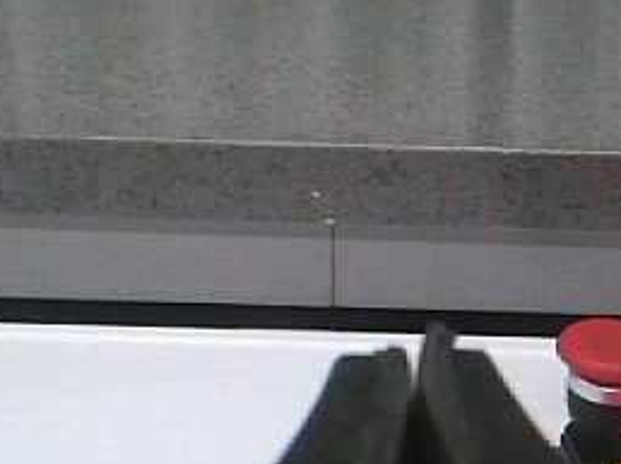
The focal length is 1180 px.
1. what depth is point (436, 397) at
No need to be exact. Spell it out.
One hundred ten millimetres
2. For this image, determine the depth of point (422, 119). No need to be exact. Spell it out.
Five hundred eighty millimetres
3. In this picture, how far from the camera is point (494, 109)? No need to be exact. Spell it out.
Five hundred ninety-six millimetres
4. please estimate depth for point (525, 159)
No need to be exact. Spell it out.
Five hundred thirty-five millimetres
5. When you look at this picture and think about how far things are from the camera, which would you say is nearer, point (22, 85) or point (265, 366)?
Point (265, 366)
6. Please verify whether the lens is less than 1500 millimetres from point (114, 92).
Yes
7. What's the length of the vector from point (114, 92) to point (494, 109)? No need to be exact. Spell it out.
One hundred ninety-nine millimetres
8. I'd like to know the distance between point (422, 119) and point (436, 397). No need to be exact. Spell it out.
Four hundred seventy-seven millimetres
